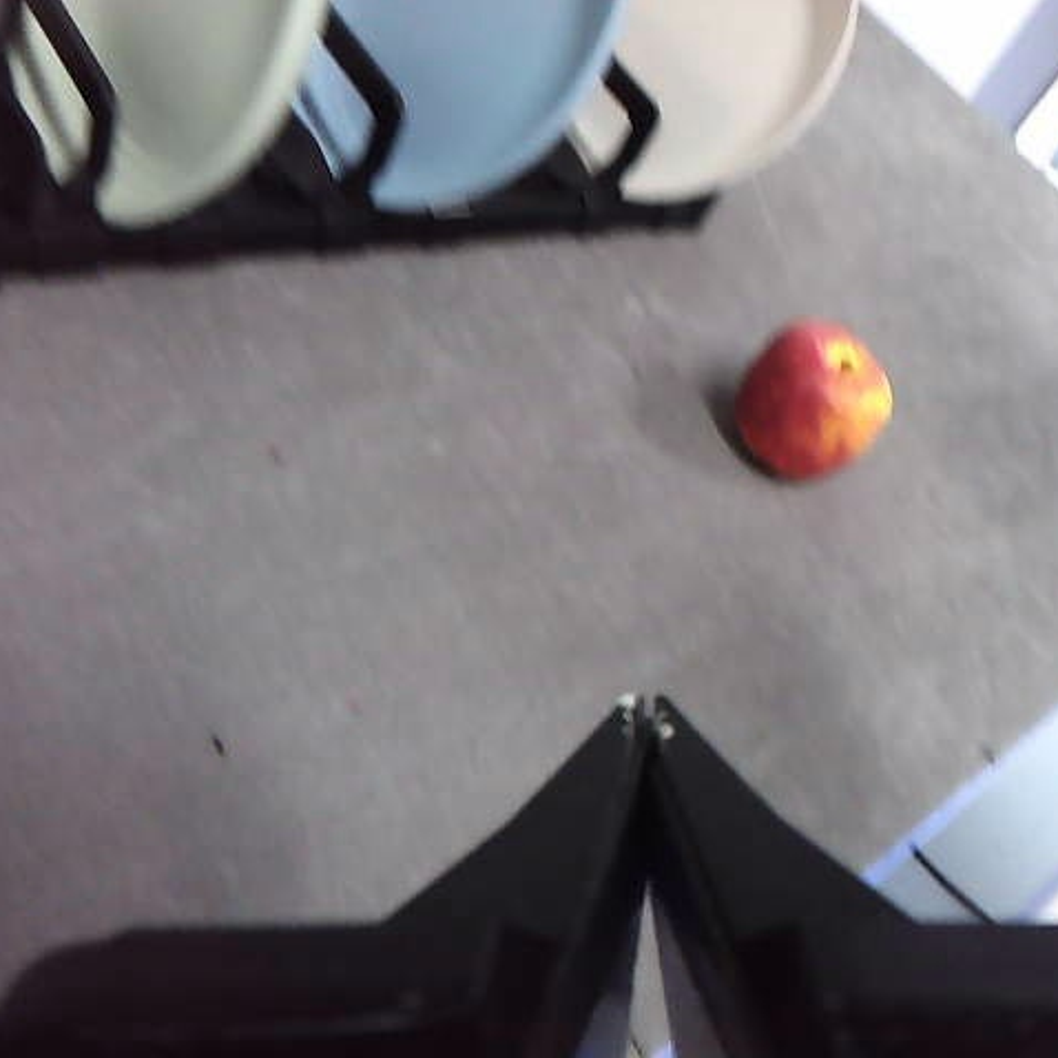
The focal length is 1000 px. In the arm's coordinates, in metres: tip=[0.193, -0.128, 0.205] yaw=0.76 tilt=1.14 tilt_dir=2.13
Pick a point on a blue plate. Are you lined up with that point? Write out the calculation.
Blue plate: at (492, 71)
Going straight down, the gripper lands: below the picture
Error right in the picture: about -0.029 m
Error up in the picture: about 0.383 m
Picture right, in the arm's axes = (cos(yaw), sin(yaw)) = (cos(0.76), sin(0.76)) = (0.725, 0.689)
Picture up, in the arm's axes = (-sin(yaw), cos(yaw)) = (-0.689, 0.725)
Move = error right * picture right + error up * picture up = -0.029 * (0.725, 0.689) + 0.383 * (-0.689, 0.725) = (-0.285, 0.258) m
Goal = tip + move = (0.193, -0.128) + (-0.285, 0.258) = (-0.092, 0.130) m
Distance to move = sqrt((-0.285)^2 + 0.258^2) = 0.384 m
Lined up (within 0.02 m)? 0.384 >= 0.02, so no
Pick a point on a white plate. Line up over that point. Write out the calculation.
White plate: at (202, 71)
Going straight down, the gripper lands: below the picture
Error right in the picture: about -0.134 m
Error up in the picture: about 0.326 m
Picture right, in the arm's axes = (cos(yaw), sin(yaw)) = (cos(0.76), sin(0.76)) = (0.725, 0.689)
Picture up, in the arm's axes = (-sin(yaw), cos(yaw)) = (-0.689, 0.725)
Move = error right * picture right + error up * picture up = -0.134 * (0.725, 0.689) + 0.326 * (-0.689, 0.725) = (-0.322, 0.144) m
Goal = tip + move = (0.193, -0.128) + (-0.322, 0.144) = (-0.129, 0.016) m
Distance to move = sqrt((-0.322)^2 + 0.144^2) = 0.353 m
Already lined up (within 0.02 m)? 0.353 >= 0.02, so no
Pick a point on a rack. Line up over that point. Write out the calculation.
Rack: at (5, 218)
Going straight down, the gripper lands: below the picture
Error right in the picture: about -0.184 m
Error up in the picture: about 0.269 m
Picture right, in the arm's axes = (cos(yaw), sin(yaw)) = (cos(0.76), sin(0.76)) = (0.725, 0.689)
Picture up, in the arm's axes = (-sin(yaw), cos(yaw)) = (-0.689, 0.725)
Move = error right * picture right + error up * picture up = -0.184 * (0.725, 0.689) + 0.269 * (-0.689, 0.725) = (-0.319, 0.068) m
Goal = tip + move = (0.193, -0.128) + (-0.319, 0.068) = (-0.126, -0.060) m
Distance to move = sqrt((-0.319)^2 + 0.068^2) = 0.326 m
Already lined up (within 0.02 m)? 0.326 >= 0.02, so no
